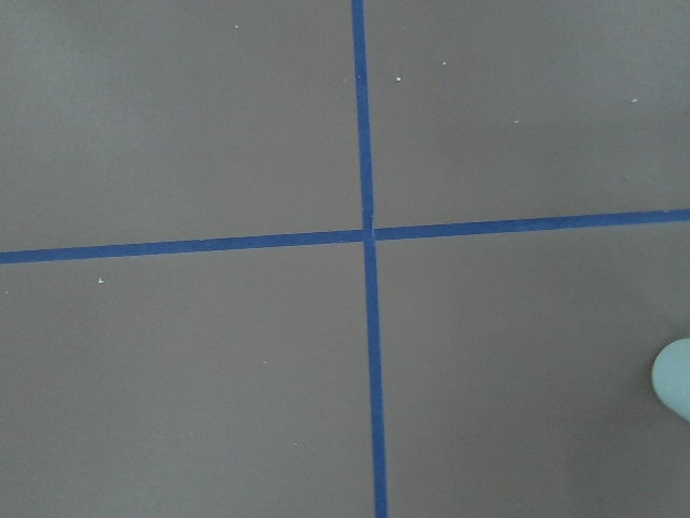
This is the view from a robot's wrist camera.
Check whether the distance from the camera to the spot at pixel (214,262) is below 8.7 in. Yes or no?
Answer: no
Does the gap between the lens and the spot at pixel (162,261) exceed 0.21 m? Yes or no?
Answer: yes
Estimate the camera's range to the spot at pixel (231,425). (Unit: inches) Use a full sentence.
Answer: From the viewpoint of this photo, the spot at pixel (231,425) is 15.7 in away.
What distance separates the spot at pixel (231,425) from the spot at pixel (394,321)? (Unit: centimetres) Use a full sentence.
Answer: The distance from the spot at pixel (231,425) to the spot at pixel (394,321) is 15.3 cm.
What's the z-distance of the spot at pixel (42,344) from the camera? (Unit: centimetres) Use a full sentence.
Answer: Looking through the camera, the spot at pixel (42,344) is about 41.1 cm away.
